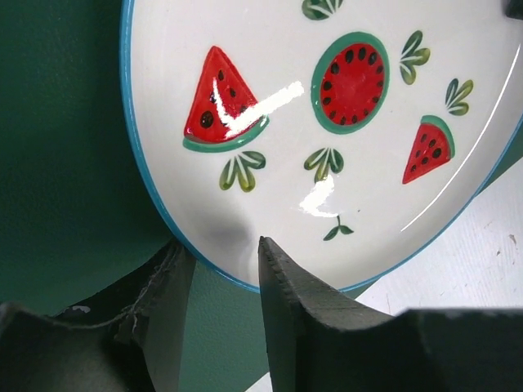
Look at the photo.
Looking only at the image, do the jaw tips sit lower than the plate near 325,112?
Yes
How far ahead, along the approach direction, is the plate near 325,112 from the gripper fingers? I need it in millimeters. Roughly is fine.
47 millimetres
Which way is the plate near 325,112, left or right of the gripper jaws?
Right
